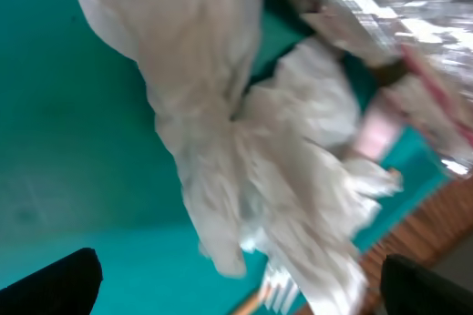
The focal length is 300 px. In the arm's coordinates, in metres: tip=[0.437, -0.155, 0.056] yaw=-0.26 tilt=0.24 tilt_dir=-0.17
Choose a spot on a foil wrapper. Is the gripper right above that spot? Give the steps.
Foil wrapper: pixel (414, 51)
Where the gripper would land: (229, 235)
Error right in the picture ≈ 0.059 m
Error up in the picture ≈ 0.063 m
Picture right, in the arm's axes = (cos(yaw), sin(yaw)) = (cos(-0.26), sin(-0.26)) = (0.966, -0.257)
Picture up, in the arm's axes = (-sin(yaw), cos(yaw)) = (0.257, 0.966)
Move = error right · picture right + error up · picture up = 0.059 · (0.966, -0.257) + 0.063 · (0.257, 0.966) = (0.073, 0.046) m
Goal = tip + move = (0.437, -0.155) + (0.073, 0.046) = (0.510, -0.109) m
Length of the move = √(0.073² + 0.046²) = 0.086 m
Lined up (within 0.02 m)? 0.086 ≥ 0.02, so no
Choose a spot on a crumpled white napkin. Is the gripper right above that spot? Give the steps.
Crumpled white napkin: pixel (250, 152)
Where the gripper would land: (229, 235)
Error right in the picture ≈ 0.010 m
Error up in the picture ≈ 0.029 m
Picture right, in the arm's axes = (cos(yaw), sin(yaw)) = (cos(-0.26), sin(-0.26)) = (0.966, -0.257)
Picture up, in the arm's axes = (-sin(yaw), cos(yaw)) = (0.257, 0.966)
Move = error right · picture right + error up · picture up = 0.010 · (0.966, -0.257) + 0.029 · (0.257, 0.966) = (0.017, 0.025) m
Goal = tip + move = (0.437, -0.155) + (0.017, 0.025) = (0.454, -0.130) m
Length of the move = √(0.017² + 0.025²) = 0.030 m
Lined up (within 0.02 m)? 0.030 ≥ 0.02, so no
